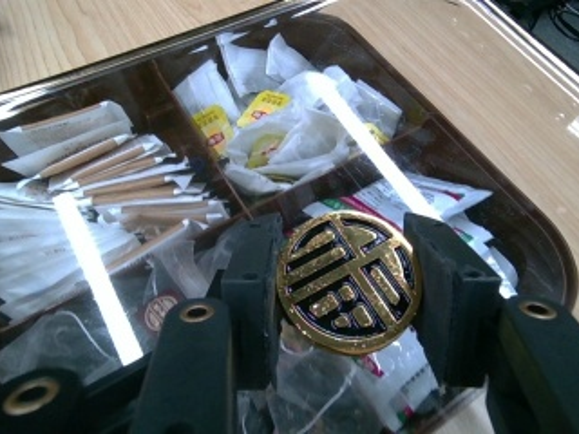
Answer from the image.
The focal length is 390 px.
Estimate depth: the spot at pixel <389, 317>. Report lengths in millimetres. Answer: approximately 82 mm
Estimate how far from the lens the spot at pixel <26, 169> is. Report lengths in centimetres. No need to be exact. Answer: approximately 23 cm
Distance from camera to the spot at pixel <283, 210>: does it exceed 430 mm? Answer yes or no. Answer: no
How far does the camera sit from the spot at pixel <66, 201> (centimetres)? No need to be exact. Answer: approximately 21 cm
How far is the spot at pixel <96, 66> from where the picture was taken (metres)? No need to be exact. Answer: approximately 0.24 m
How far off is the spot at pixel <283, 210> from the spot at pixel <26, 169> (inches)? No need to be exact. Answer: approximately 6 in
